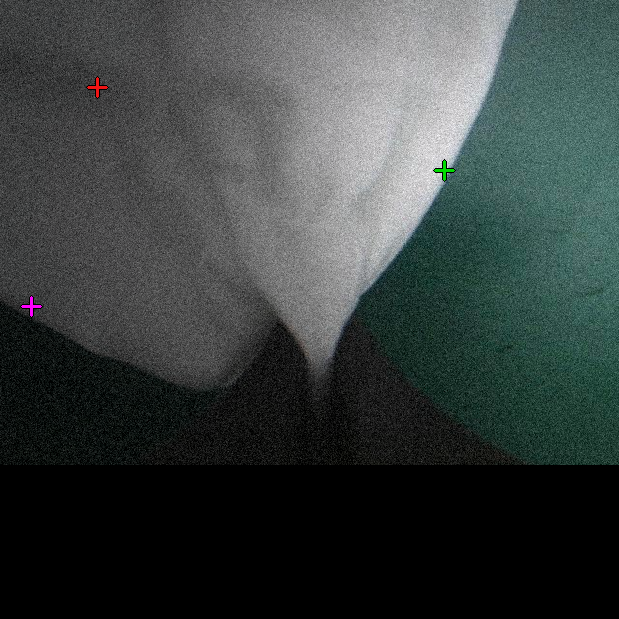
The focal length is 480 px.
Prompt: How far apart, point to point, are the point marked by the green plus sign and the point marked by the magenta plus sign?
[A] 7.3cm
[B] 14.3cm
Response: B

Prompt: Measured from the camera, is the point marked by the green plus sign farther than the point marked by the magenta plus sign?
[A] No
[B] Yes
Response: A

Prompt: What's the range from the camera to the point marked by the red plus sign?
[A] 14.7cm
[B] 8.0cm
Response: A

